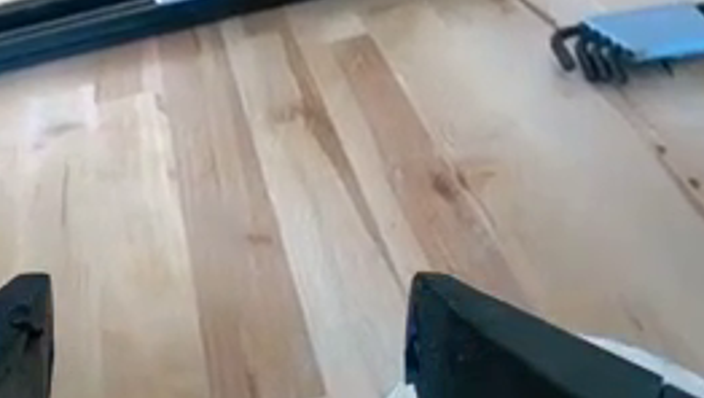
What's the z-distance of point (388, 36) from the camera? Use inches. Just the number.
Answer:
21.4
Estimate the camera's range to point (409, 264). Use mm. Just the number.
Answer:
389
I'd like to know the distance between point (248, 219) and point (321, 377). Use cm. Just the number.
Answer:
10.5
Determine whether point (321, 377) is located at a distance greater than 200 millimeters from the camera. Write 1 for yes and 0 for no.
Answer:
1
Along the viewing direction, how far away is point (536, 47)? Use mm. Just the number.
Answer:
516
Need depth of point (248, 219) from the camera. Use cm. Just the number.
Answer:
42.3
